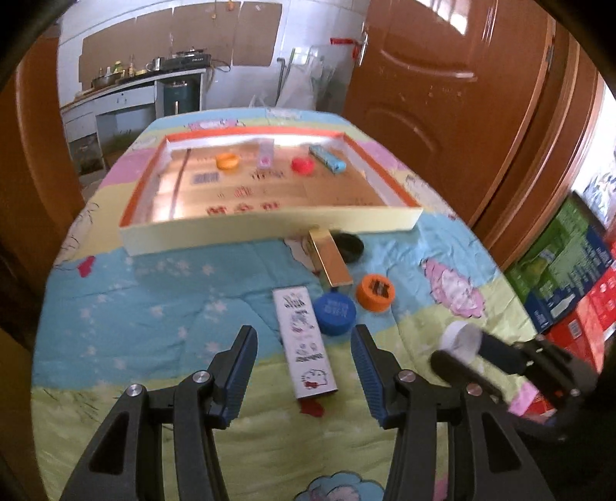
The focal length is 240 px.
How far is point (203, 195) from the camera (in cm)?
23.0
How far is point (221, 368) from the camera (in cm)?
8.2
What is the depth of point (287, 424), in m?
0.116
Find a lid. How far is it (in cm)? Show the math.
Position in the image: (334, 310)
Endpoints: (328, 292), (343, 333)
Size in the image = √((343 - 328)² + (333 - 292)²) = 44 px
Real size ≈ 3.0 cm
Depth = focal length · real size / size in the image = 240 · 3.0 / 44 = 16.4 cm
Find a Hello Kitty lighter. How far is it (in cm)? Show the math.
Position in the image: (300, 334)
Endpoints: (283, 345), (321, 336)
Size in the image = √((321 - 283)² + (345 - 336)²) = 39 px
Real size ≈ 2.4 cm
Depth = focal length · real size / size in the image = 240 · 2.4 / 39 = 14.8 cm
